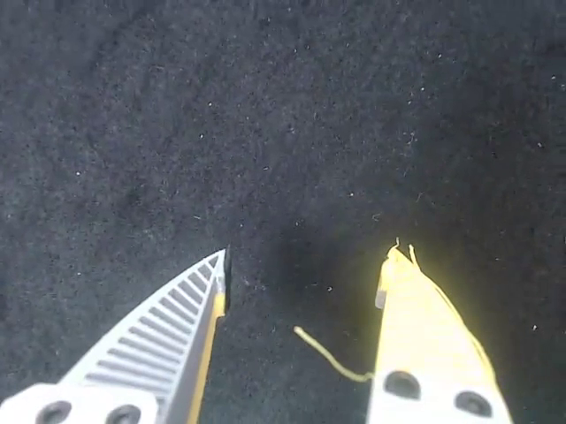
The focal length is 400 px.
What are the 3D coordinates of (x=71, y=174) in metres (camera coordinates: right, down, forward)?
(-0.077, -0.013, 0.155)

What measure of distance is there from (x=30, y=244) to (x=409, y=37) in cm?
16.6

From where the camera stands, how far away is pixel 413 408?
0.07m

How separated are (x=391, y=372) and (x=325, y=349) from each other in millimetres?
87

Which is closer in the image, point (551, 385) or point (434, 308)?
point (434, 308)

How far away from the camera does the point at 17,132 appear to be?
0.503 ft

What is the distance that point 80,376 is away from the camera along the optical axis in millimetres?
79

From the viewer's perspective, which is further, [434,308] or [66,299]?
[66,299]

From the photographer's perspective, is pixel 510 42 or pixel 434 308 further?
pixel 510 42

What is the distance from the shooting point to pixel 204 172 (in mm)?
155

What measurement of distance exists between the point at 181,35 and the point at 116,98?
34 millimetres

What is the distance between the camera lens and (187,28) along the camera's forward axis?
151 mm

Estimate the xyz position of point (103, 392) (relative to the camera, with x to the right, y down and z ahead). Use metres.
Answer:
(-0.030, 0.033, 0.072)

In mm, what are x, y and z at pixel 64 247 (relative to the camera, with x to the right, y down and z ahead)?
(-81, 16, 158)

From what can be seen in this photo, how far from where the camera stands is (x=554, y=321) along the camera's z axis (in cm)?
16.3

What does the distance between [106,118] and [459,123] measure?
13.5 centimetres

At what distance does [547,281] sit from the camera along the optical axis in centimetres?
16.2

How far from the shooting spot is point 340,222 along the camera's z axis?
15.8 centimetres

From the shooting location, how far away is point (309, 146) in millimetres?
155

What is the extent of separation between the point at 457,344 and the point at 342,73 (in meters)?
0.10

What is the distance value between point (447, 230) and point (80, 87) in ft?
0.50
